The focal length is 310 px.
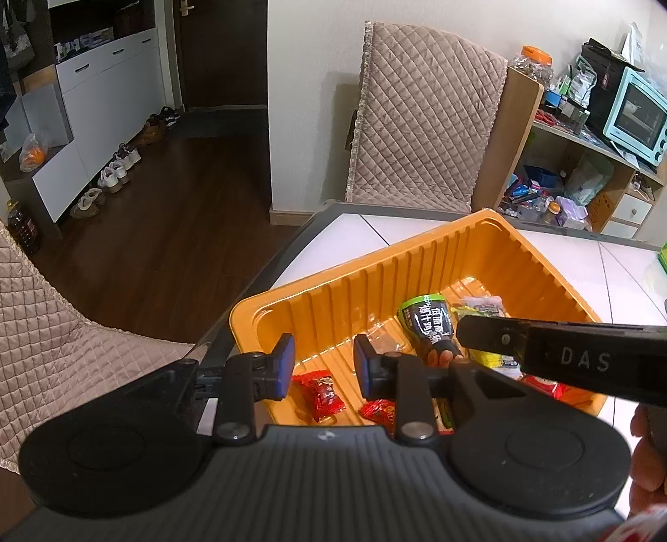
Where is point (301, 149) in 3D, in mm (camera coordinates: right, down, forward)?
(-129, -489, 1194)

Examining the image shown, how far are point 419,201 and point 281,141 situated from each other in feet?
1.954

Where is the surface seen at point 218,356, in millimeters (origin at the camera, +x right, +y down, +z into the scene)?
(-94, 72, 241)

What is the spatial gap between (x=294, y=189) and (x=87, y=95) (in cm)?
148.6

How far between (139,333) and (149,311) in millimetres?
105

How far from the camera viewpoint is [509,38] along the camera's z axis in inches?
29.80

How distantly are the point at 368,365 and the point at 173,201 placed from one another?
173.1 cm

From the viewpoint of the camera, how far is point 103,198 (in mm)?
1473

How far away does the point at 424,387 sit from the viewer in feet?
0.262

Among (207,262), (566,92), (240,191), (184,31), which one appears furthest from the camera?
(184,31)

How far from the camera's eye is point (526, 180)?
97.4 centimetres

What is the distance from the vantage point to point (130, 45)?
1446 mm

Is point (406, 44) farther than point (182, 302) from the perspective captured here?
No

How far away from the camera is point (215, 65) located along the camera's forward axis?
2.096 m

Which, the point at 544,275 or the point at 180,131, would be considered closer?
the point at 544,275

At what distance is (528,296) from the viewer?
0.267 meters

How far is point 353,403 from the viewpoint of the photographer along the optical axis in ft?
0.736

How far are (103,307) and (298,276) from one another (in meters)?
1.211

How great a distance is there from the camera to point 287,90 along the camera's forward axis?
0.997 metres

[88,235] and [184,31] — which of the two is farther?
[184,31]

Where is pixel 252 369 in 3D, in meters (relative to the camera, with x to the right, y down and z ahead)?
(-0.026, 0.031, 0.094)

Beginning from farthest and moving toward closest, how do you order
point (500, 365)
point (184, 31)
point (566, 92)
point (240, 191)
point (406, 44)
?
1. point (184, 31)
2. point (240, 191)
3. point (566, 92)
4. point (406, 44)
5. point (500, 365)

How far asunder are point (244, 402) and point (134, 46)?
8.602 ft
